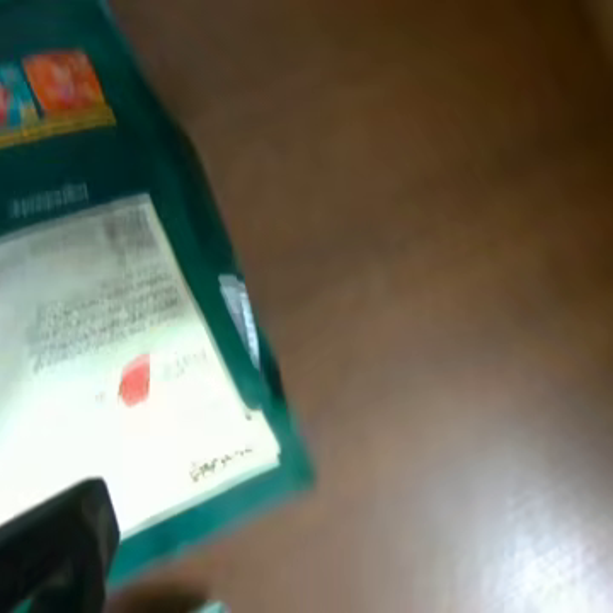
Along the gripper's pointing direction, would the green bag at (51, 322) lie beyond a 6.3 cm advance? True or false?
true
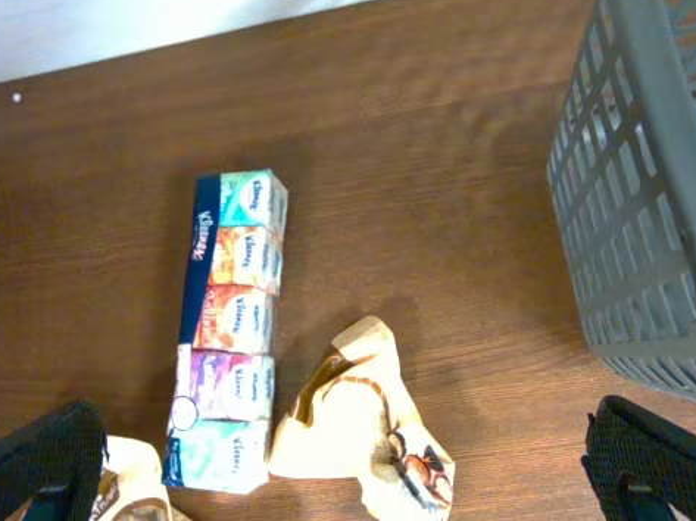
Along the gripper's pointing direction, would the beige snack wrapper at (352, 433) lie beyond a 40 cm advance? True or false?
false
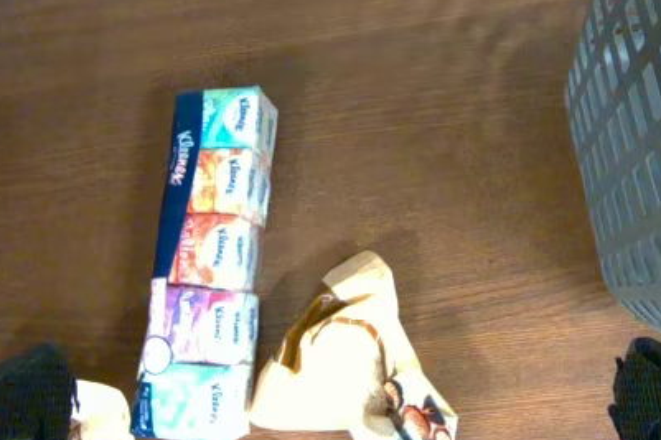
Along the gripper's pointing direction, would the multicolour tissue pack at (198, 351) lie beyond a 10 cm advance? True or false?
true
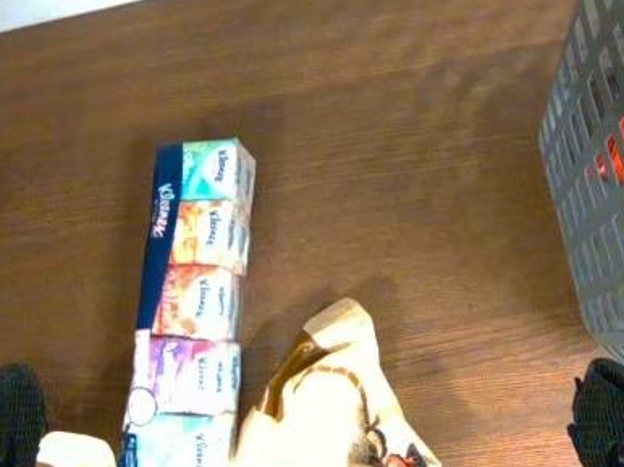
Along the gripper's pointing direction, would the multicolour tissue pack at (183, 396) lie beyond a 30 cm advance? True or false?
false
